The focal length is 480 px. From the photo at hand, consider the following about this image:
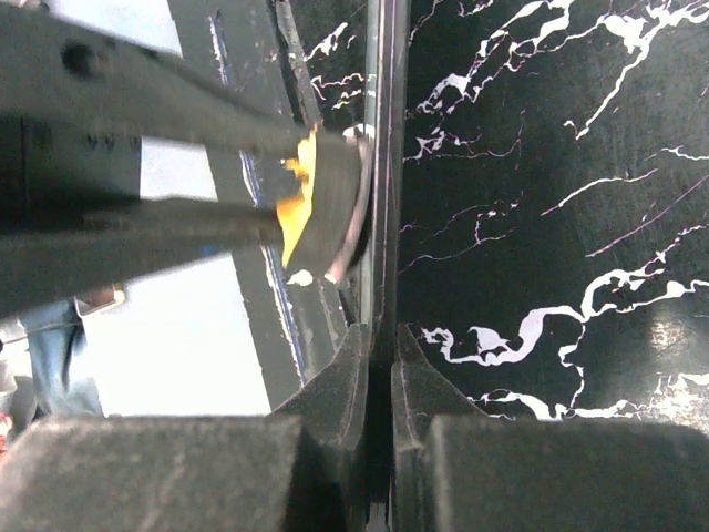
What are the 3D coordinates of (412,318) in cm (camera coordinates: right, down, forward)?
(3.7, 3.3, 29.8)

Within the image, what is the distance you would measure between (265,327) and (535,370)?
0.241 meters

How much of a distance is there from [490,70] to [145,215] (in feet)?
0.616

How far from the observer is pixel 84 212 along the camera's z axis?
0.443 feet

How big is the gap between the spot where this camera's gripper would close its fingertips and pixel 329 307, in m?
0.208

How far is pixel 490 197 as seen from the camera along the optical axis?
0.251 metres

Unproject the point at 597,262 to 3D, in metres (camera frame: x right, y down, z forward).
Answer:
(0.113, -0.002, 0.215)

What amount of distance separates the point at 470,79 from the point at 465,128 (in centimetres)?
2.5

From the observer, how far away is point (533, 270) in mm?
238

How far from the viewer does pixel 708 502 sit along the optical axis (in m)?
0.029

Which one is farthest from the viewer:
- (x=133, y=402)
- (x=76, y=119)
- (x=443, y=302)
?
(x=133, y=402)

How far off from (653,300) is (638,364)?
1.19 inches

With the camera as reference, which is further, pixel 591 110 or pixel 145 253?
pixel 591 110

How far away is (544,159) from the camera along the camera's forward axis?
228 mm

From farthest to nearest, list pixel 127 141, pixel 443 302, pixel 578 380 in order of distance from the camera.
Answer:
1. pixel 443 302
2. pixel 578 380
3. pixel 127 141

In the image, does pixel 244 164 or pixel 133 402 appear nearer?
pixel 244 164

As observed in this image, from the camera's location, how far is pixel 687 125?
18.5 cm

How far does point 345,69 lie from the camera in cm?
31.5

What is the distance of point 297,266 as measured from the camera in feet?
0.417

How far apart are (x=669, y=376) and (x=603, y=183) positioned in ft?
0.295

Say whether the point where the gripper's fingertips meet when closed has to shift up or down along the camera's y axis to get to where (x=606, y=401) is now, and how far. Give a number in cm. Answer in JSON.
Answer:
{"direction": "down", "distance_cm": 4.4}

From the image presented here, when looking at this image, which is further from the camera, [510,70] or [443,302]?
[443,302]

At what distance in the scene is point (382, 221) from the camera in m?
0.099

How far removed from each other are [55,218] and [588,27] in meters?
0.219

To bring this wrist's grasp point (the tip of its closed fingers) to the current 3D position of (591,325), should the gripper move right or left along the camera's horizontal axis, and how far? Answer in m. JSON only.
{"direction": "right", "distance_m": 0.104}

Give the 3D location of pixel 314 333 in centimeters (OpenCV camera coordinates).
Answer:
(-3.0, 5.1, 37.1)

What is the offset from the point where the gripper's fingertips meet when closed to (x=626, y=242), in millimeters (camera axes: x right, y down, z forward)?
(113, -31, 57)
